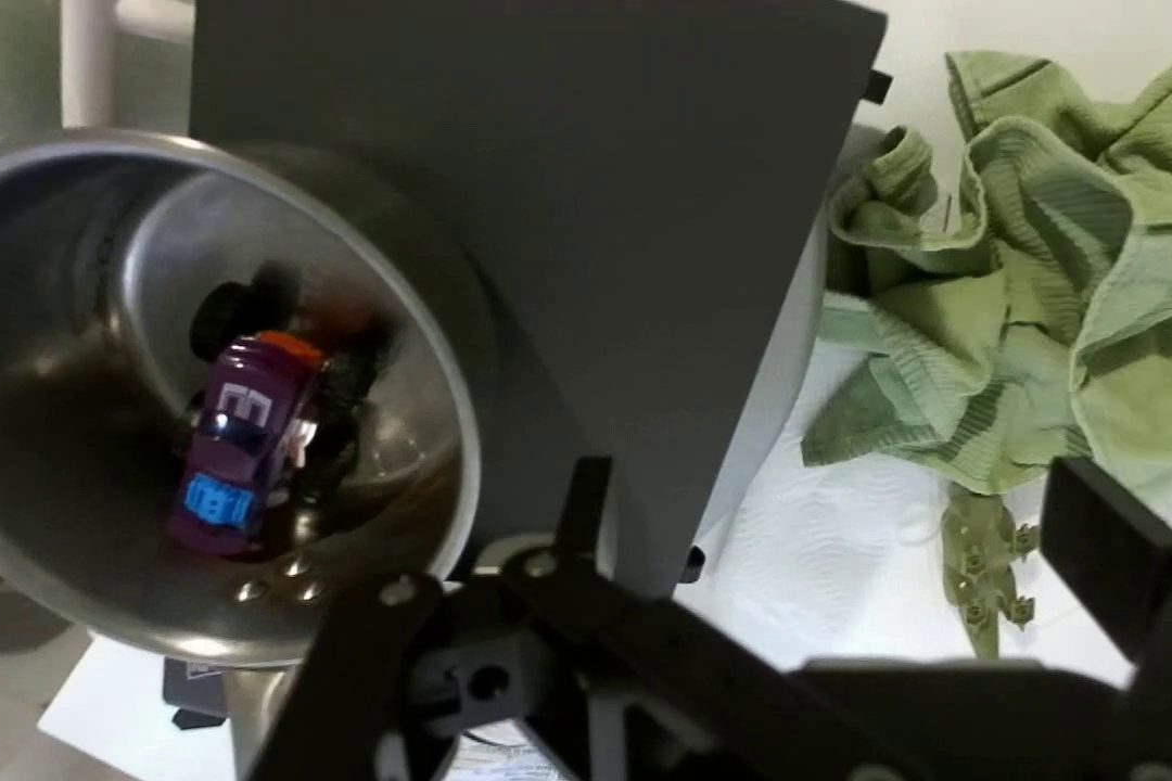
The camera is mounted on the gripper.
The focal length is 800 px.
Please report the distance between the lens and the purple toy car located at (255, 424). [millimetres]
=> 242mm
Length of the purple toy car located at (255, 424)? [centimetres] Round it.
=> 8cm
